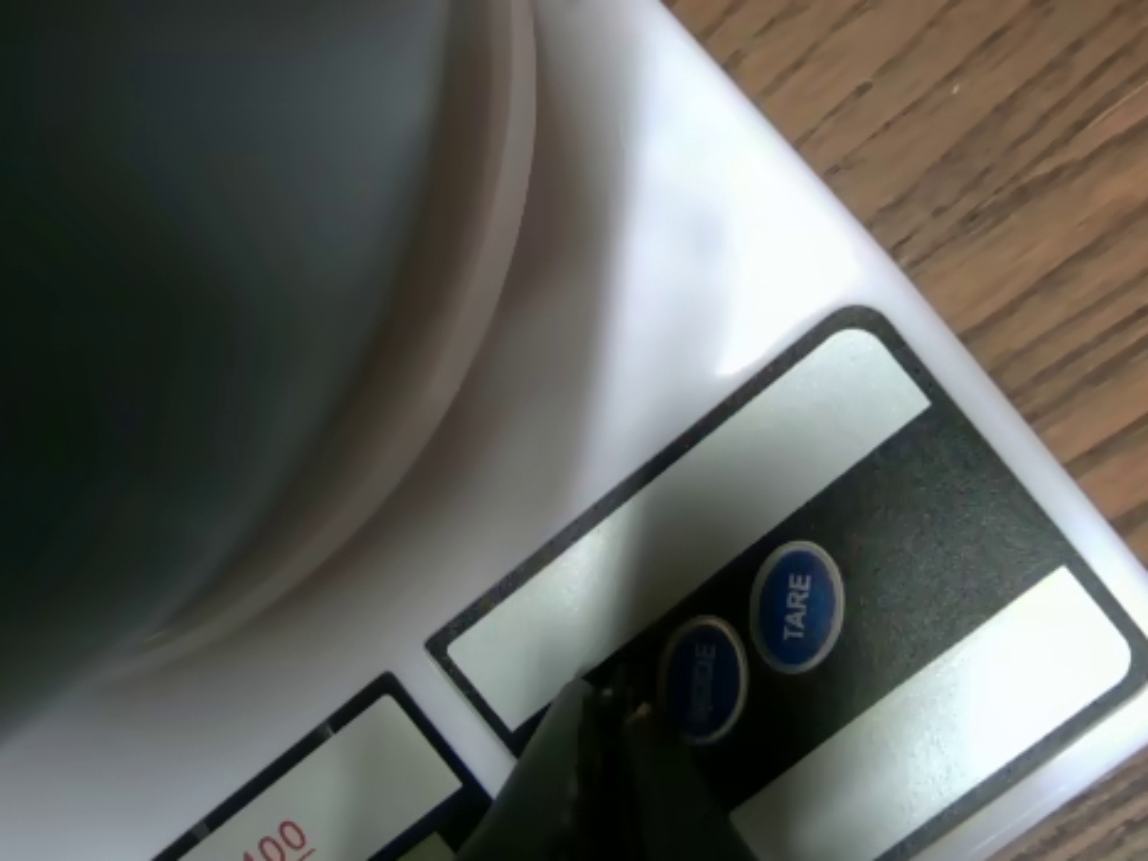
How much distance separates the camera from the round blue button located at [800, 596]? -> About 9.5 cm.
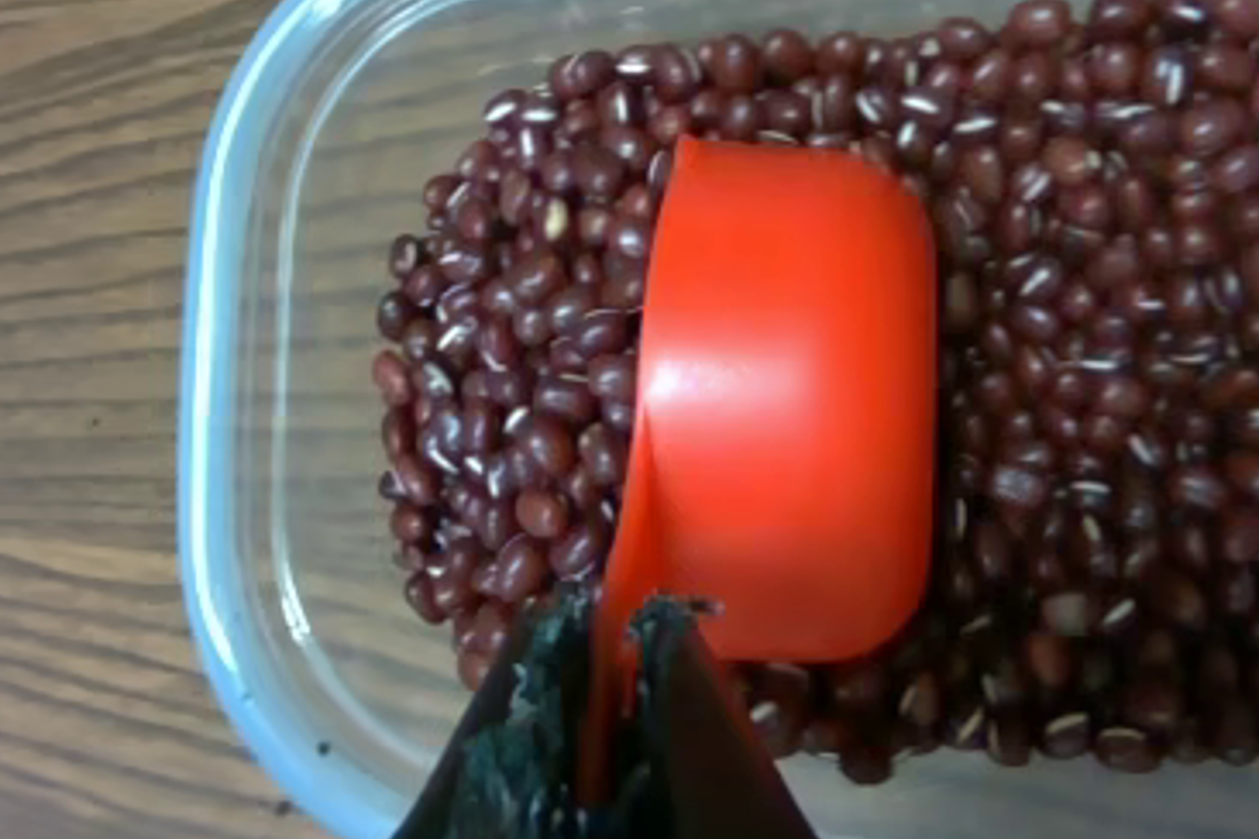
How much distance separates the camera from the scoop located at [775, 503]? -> About 11.5 cm.
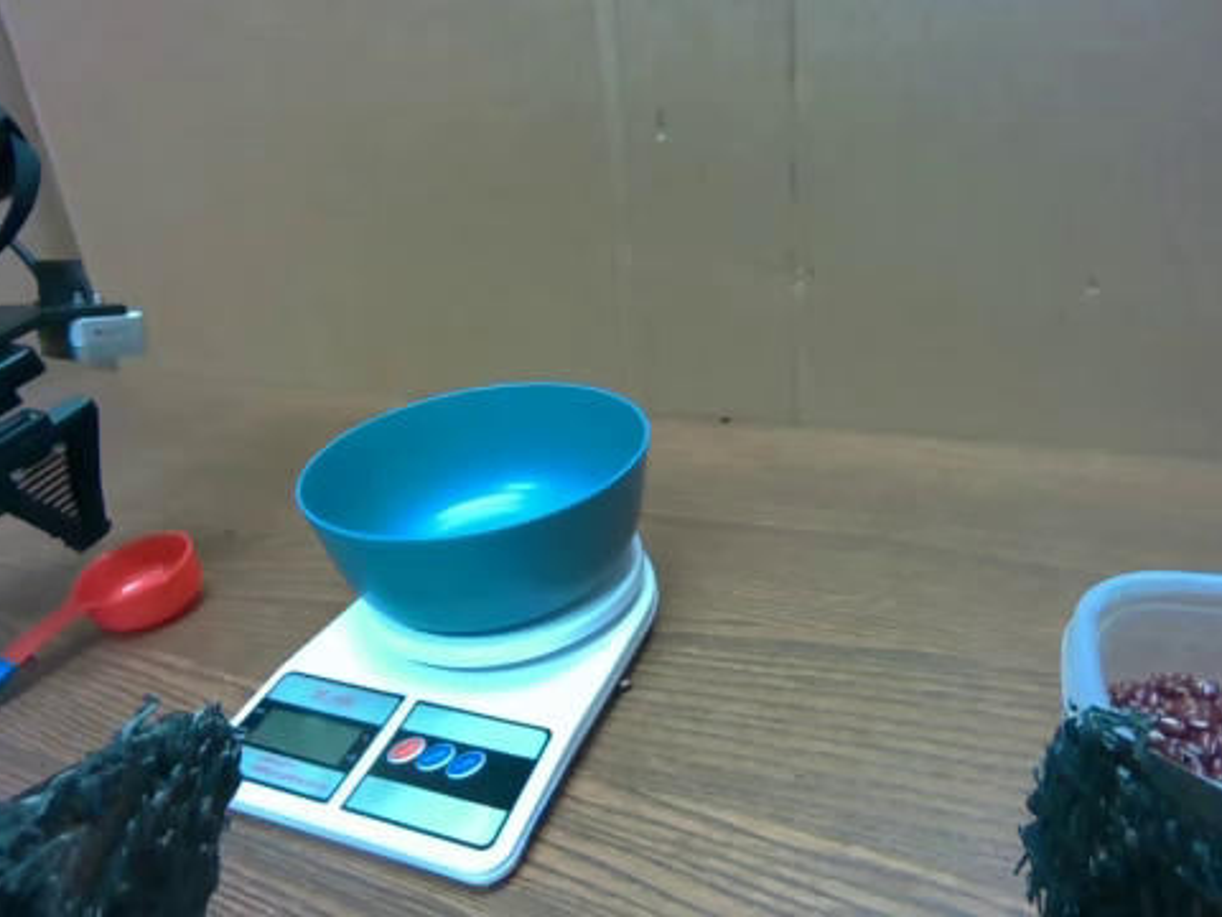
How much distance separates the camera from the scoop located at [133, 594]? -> About 45.5 cm.
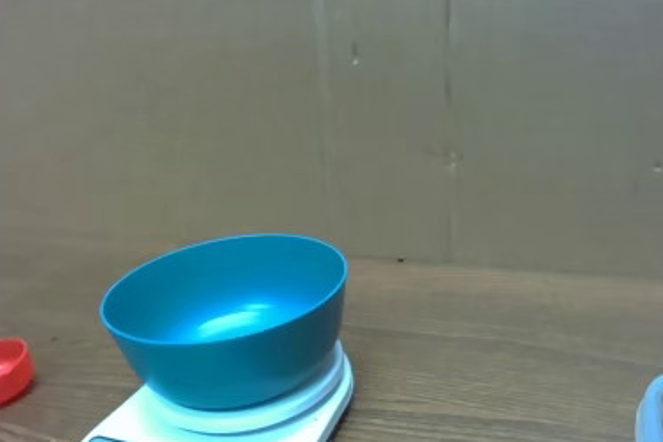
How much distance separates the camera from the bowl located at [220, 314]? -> About 47.0 cm.
